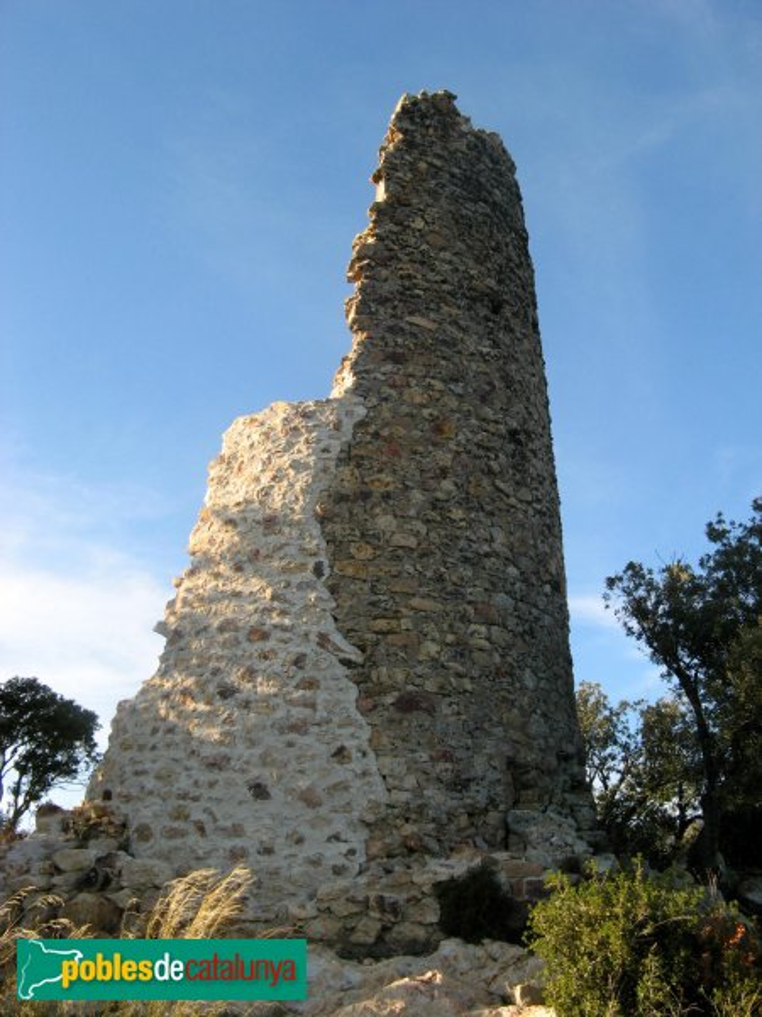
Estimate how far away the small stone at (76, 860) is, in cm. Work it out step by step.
Endpoints: (52, 860), (95, 860)
Physical size: about 32.0 cm
Size in pixels = 95 - 52 = 43 px
Focal length: about 910 px
Distance = focal length * physical size / size in pixels = 910 * 32.0 / 43 = 677.2 cm
